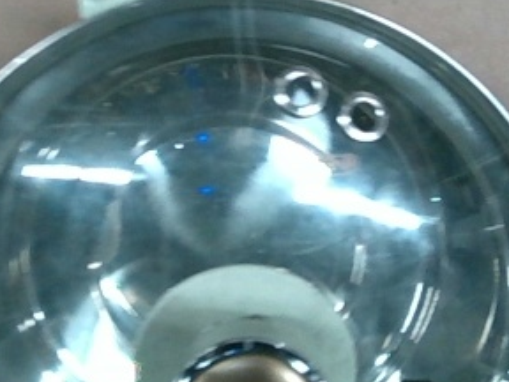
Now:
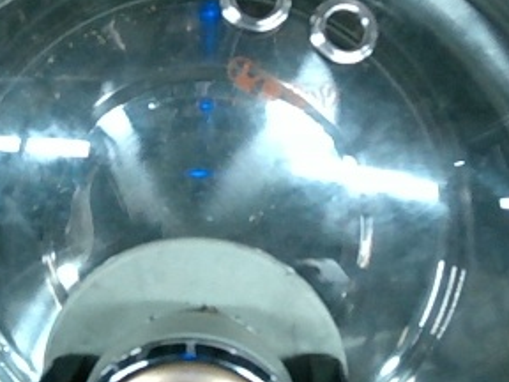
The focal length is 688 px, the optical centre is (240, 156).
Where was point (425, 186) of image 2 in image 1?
[416, 231]
